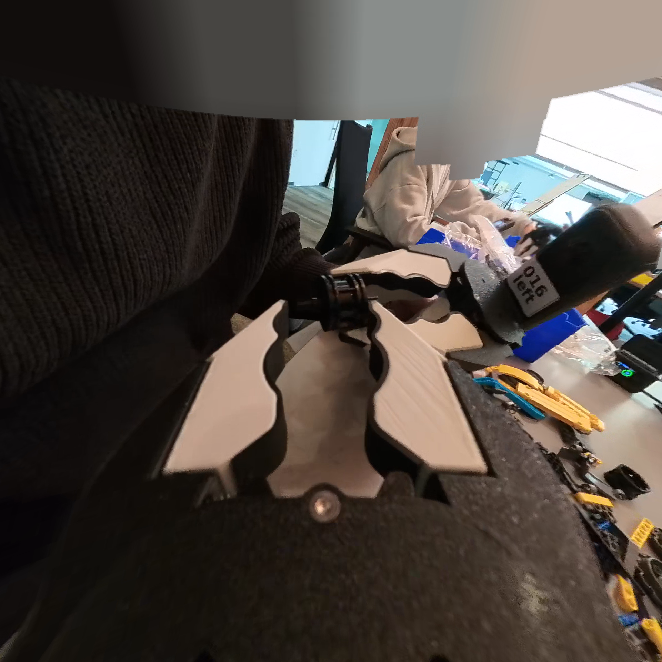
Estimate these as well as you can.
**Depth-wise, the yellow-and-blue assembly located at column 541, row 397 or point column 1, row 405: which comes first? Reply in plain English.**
Between the yellow-and-blue assembly located at column 541, row 397 and point column 1, row 405, the one closer to the camera is point column 1, row 405.

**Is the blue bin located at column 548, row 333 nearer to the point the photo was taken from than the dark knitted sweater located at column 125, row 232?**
Nope.

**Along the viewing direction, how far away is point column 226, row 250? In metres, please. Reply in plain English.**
Point column 226, row 250 is at a depth of 0.292 metres.

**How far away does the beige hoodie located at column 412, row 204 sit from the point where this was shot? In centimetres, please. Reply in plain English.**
From where the picture was taken, the beige hoodie located at column 412, row 204 is about 84.8 centimetres away.

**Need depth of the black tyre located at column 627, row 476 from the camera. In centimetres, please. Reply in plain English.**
The estimated depth of the black tyre located at column 627, row 476 from the camera is 30.8 centimetres.

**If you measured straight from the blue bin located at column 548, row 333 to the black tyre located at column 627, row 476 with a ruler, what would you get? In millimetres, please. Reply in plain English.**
Straight-line distance, the blue bin located at column 548, row 333 to the black tyre located at column 627, row 476: 211 millimetres.

